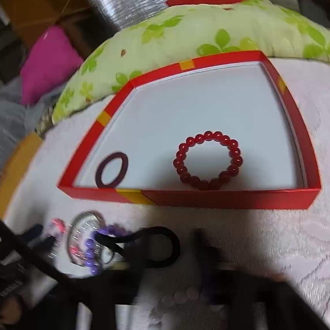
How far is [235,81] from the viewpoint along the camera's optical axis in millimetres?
226

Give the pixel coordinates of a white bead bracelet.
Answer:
[180,308]

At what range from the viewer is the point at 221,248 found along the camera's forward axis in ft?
0.359

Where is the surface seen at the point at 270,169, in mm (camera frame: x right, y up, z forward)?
(88, -2, 127)

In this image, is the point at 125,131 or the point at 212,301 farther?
the point at 125,131

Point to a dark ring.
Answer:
(111, 169)

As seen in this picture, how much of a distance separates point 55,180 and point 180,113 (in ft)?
0.830

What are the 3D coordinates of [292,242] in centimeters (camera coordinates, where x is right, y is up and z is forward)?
(8.9, -5.1, 8.9)

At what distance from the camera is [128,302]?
0.216ft

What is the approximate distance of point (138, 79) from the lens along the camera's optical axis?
339 millimetres

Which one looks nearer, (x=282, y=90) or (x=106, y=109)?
(x=282, y=90)

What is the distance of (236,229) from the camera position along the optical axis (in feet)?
0.372

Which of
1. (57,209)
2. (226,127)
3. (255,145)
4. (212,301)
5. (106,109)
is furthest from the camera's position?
(106,109)

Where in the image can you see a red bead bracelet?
(207, 159)

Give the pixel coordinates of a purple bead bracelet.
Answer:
(97,248)

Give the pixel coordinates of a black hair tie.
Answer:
(155, 247)

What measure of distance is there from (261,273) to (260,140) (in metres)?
0.117

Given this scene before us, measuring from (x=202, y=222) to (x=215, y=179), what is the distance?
0.037 metres

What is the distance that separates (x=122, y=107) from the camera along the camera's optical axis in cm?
31.8

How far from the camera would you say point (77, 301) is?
0.057 meters

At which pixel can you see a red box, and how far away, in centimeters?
(224, 198), 11.3 centimeters

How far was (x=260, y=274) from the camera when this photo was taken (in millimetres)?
87

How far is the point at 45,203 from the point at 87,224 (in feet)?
0.474
